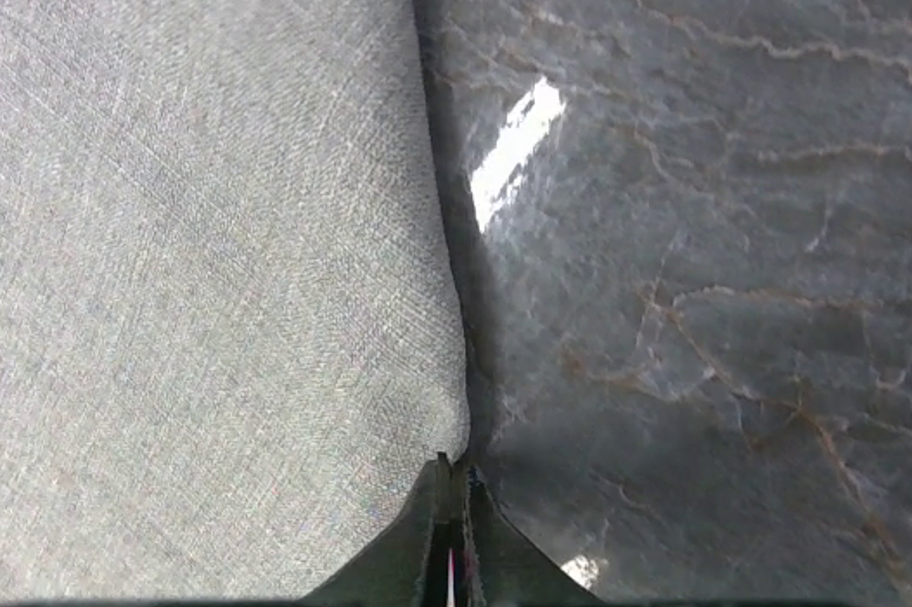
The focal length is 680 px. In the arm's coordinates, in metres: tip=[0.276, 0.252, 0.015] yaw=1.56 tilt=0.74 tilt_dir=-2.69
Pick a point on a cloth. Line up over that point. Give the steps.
Cloth: pixel (191, 357)
Where the gripper would land: (458, 475)
Offset right in the image ≈ -0.072 m
Offset up in the image ≈ 0.023 m
Image right, in the arm's axes = (cos(yaw), sin(yaw)) = (cos(1.56), sin(1.56)) = (0.011, 1.000)
Image up, in the arm's axes = (-sin(yaw), cos(yaw)) = (-1.000, 0.011)
Move = offset right × image right + offset up × image up = -0.072 × (0.011, 1.000) + 0.023 × (-1.000, 0.011) = (-0.024, -0.072) m
New position = tip + move = (0.276, 0.252) + (-0.024, -0.072) = (0.252, 0.180) m
Distance to move = √((-0.024)² + (-0.072)²) = 0.076 m
Lined up to begin with (within 0.02 m)? 0.076 ≥ 0.02, so no
